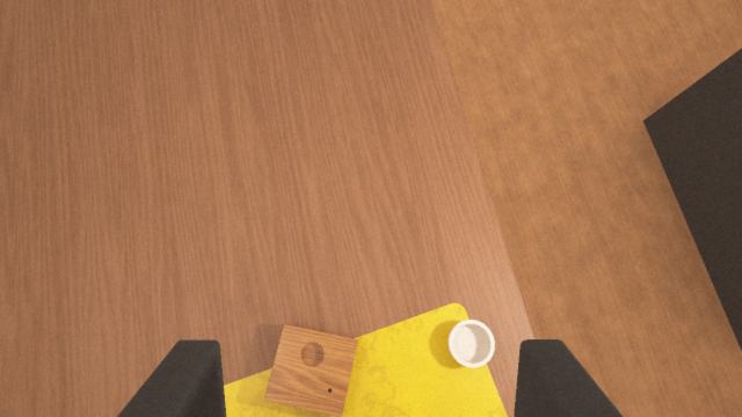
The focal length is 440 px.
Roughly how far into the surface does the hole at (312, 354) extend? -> approximately 0.4 inches
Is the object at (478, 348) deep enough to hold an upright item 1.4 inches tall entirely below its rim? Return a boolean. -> false
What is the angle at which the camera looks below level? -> approximately 74°
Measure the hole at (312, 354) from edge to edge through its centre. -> approximately 1.0 inches
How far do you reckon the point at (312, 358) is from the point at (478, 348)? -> approximately 7.7 inches
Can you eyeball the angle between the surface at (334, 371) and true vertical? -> approximately 90°
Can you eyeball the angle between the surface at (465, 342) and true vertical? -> approximately 90°
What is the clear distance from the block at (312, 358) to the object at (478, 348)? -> approximately 4.1 inches
